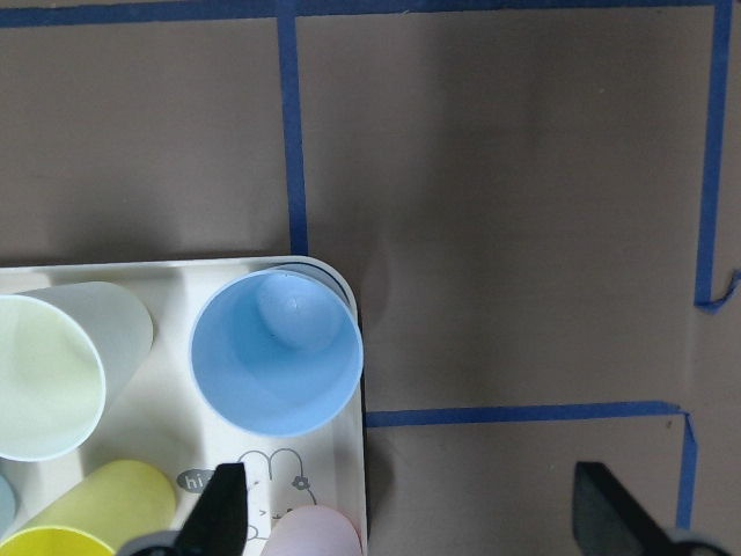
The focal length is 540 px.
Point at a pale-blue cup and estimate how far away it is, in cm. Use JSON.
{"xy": [276, 342], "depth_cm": 31.8}
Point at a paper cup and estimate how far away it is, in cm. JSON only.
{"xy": [78, 370], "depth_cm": 30.7}
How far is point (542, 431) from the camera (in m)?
0.336
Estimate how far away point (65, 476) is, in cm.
33.3
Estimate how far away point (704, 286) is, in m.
0.320
